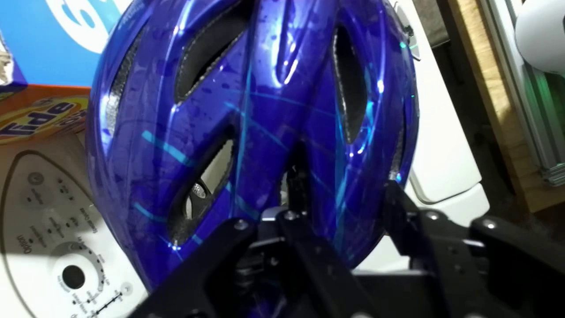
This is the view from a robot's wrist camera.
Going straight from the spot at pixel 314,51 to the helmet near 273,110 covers 0.028 m.
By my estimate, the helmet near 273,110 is 0.126 m from the camera.
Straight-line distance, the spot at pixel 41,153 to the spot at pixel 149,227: 0.422 m.
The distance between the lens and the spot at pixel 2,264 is 0.392 m.
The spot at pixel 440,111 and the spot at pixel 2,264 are 0.636 m apart.
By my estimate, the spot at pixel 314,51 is 0.126 m from the camera.
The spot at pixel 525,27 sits 0.498 m from the camera.
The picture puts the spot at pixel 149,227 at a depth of 0.141 m.
